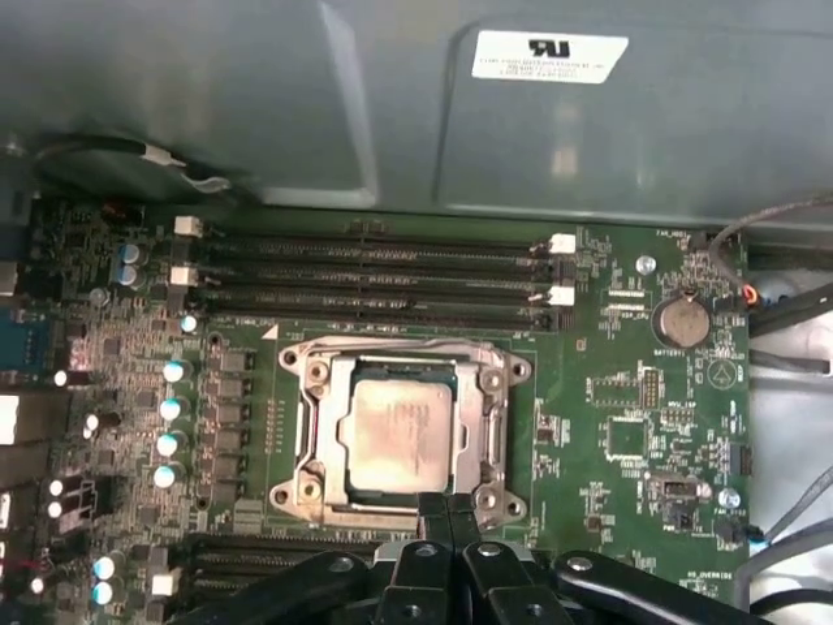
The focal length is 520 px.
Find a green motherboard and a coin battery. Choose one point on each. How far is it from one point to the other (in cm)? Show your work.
Green motherboard: pixel (637, 429), depth ≈ 21.0 cm
Coin battery: pixel (678, 317), depth ≈ 20.8 cm
Offset in the image plane ≈ 4.9 cm
Depth offset = 21.0 - 20.8 = 0.2 cm
Straight-line distance = √(offset in the image plane² + depth offset²) = √(4.9² + 0.2²) = 4.9 cm
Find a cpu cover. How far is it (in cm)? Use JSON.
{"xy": [337, 429], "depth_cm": 20.4}
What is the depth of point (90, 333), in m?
0.213
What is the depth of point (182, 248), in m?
0.200
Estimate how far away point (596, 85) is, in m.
0.118
